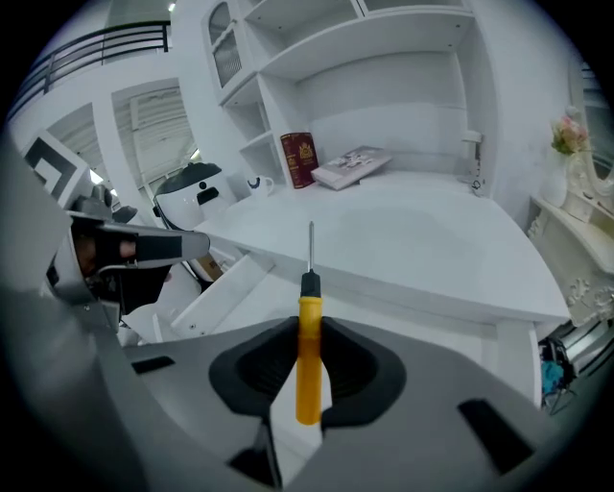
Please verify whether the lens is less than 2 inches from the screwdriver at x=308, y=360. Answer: No.
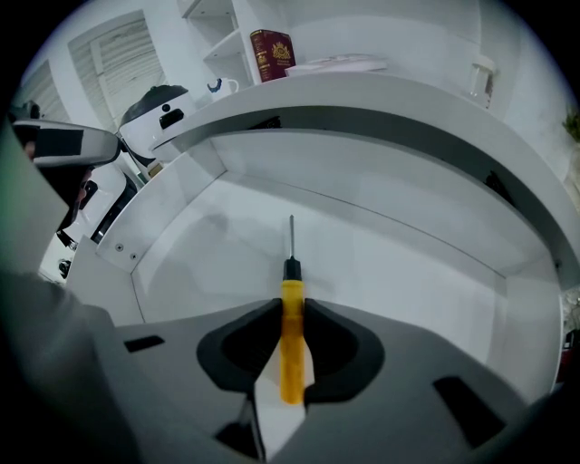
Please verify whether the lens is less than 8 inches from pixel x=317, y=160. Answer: Yes.
